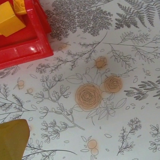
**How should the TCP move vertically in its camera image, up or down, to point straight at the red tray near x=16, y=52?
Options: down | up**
up

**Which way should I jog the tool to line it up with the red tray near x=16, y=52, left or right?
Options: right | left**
left

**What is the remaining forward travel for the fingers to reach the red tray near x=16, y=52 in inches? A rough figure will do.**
5in

